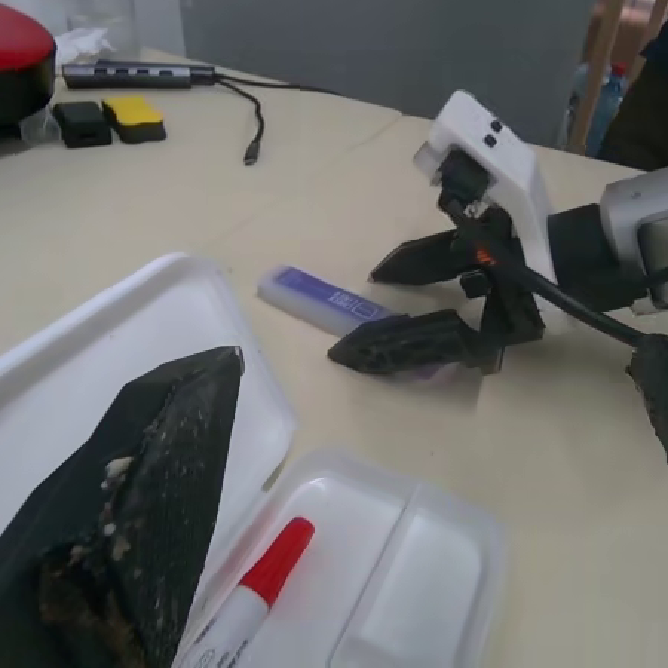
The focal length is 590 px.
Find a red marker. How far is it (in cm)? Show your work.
Position in the image: (260, 587)
Edges: (238, 588), (269, 609)
Span in the image = √((269 − 238)² + (609 − 588)²) = 37 px
True span ≈ 1.2 cm
Depth = focal length × true span / span in the image = 590 × 1.2 / 37 = 19.1 cm
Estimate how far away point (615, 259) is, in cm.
24.2
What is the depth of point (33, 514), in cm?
6.0
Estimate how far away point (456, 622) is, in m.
0.194
